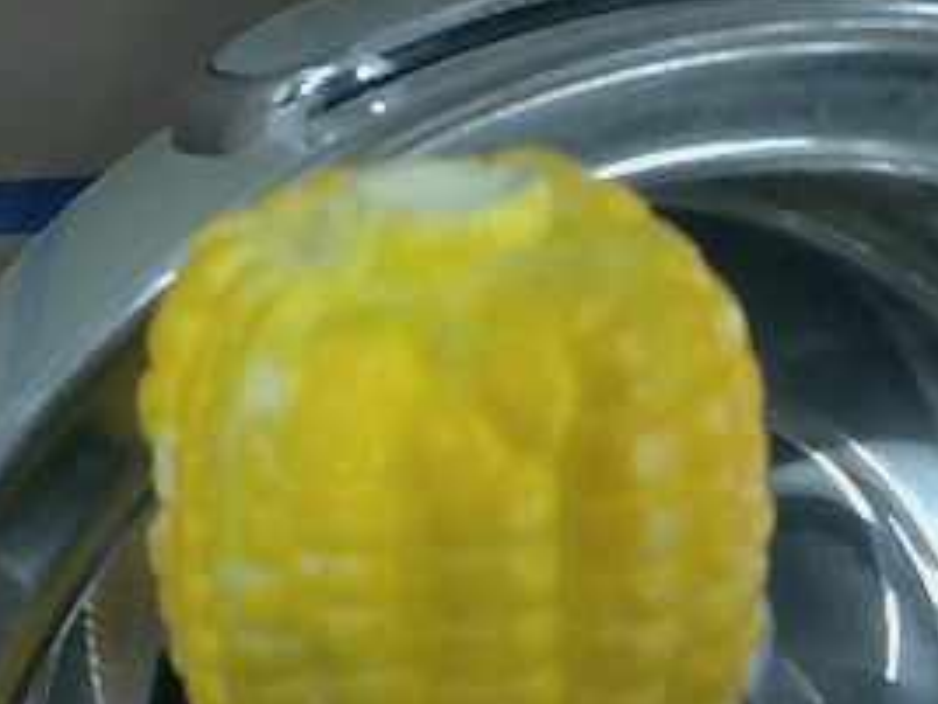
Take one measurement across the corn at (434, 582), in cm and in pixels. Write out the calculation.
Actual size: about 4.8 cm
Edges: (163, 603), (763, 557)
Size in pixels = sqrt((763 - 163)^2 + (603 - 557)^2) = 602 px
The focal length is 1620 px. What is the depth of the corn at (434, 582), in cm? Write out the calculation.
Depth = focal length * actual size / size in pixels = 1620 * 4.8 / 602 = 12.9 cm
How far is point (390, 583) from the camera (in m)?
0.12
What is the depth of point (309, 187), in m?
0.14
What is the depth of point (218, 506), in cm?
12.5
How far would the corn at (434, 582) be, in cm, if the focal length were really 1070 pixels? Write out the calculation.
Depth = focal length * actual size / size in pixels = 1070 * 4.8 / 602 = 8.5 cm
